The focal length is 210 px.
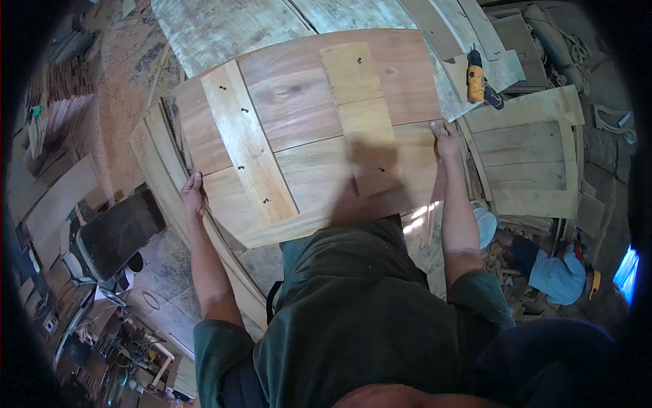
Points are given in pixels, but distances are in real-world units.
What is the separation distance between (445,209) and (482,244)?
1297 mm

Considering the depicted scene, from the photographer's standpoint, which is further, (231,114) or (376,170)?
(376,170)

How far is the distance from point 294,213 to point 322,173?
0.128m

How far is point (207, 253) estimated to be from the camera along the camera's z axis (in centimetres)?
42.9

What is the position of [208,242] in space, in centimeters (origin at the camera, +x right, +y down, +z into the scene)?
(-29.9, 9.9, 46.3)

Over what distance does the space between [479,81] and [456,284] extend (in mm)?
575

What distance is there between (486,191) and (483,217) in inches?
10.10

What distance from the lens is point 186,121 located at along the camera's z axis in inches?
18.31

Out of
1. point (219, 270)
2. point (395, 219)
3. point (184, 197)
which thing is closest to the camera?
point (219, 270)

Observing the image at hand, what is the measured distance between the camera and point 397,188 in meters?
0.570

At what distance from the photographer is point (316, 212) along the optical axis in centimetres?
57.9

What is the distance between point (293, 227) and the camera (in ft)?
1.912

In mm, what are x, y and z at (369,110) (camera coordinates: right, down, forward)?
(107, -233, 481)

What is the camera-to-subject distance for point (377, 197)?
0.572 meters

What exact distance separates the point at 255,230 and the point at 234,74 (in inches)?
17.11

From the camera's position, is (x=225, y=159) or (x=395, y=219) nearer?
(x=225, y=159)

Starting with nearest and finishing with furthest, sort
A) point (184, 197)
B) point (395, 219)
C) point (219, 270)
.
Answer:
point (219, 270), point (184, 197), point (395, 219)

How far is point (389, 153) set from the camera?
0.521 m

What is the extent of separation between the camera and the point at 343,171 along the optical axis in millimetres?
540

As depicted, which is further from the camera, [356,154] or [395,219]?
[395,219]

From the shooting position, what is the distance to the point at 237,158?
494 millimetres

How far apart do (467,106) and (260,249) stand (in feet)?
5.154

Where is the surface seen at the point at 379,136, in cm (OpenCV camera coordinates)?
(13.4, -17.1, 50.3)
